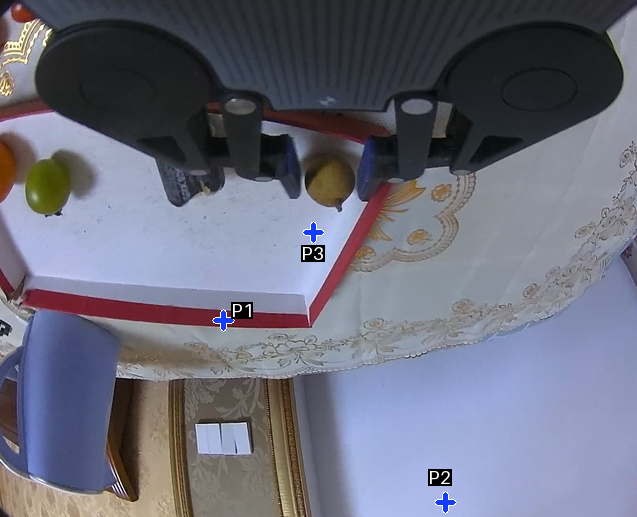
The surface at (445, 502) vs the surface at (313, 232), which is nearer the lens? It looks like the surface at (313, 232) is nearer.
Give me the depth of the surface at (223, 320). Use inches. Depth: 9.9 in.
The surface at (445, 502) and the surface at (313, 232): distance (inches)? Just about 30.4 in.
